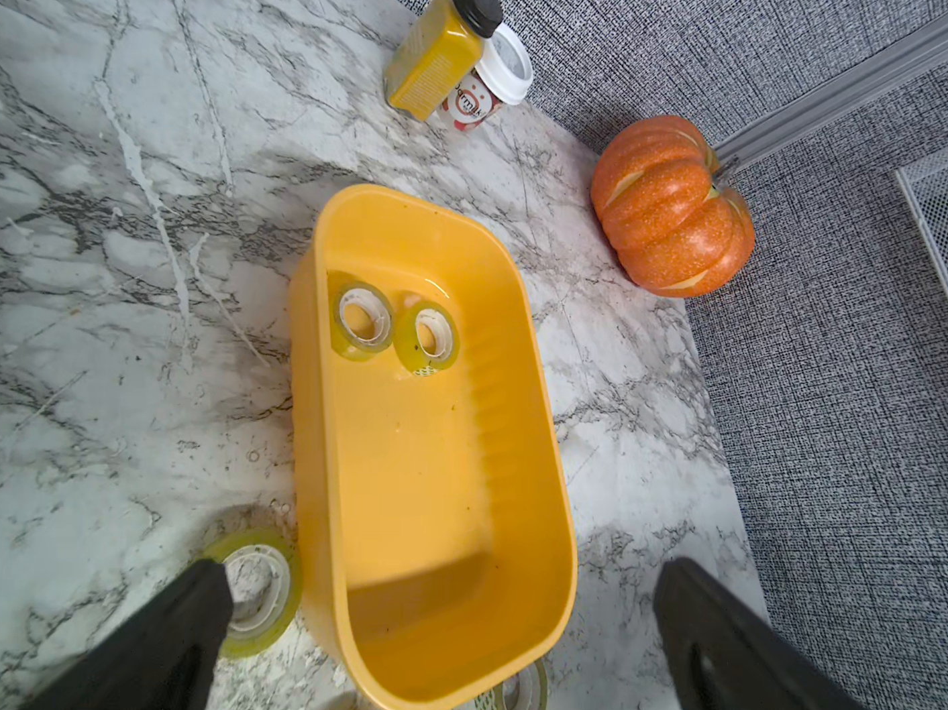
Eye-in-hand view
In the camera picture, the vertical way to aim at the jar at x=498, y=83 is up.
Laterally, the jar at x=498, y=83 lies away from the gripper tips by 5.4 centimeters to the right.
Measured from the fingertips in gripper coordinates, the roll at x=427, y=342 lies 0.4 centimeters to the left, 6.8 centimeters down and 21.8 centimeters forward.
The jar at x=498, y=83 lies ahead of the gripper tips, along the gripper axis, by 35.8 centimeters.
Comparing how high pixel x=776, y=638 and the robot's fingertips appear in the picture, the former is lower.
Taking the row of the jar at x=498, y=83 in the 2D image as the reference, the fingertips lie below it.
